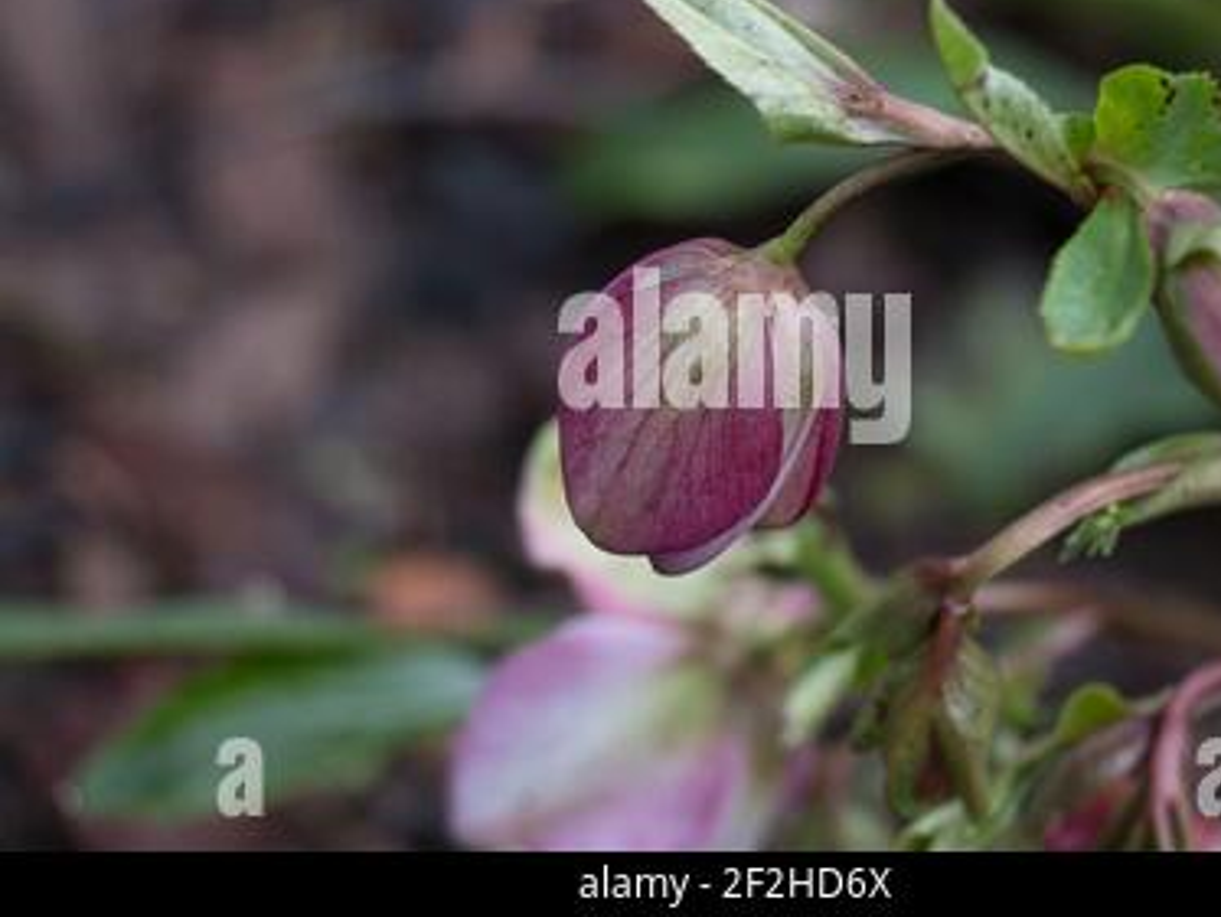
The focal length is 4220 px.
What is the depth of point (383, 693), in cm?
63.0
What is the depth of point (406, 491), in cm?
81.5
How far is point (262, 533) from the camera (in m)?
0.770
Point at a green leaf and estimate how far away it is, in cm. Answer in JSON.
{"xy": [285, 726], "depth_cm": 61.8}
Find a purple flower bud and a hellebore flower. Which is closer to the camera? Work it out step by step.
Purple flower bud: pixel (713, 432), depth: about 41.6 cm
Hellebore flower: pixel (628, 699), depth: about 51.8 cm
Compare the depths: 41.6 < 51.8
Closer to the camera: purple flower bud
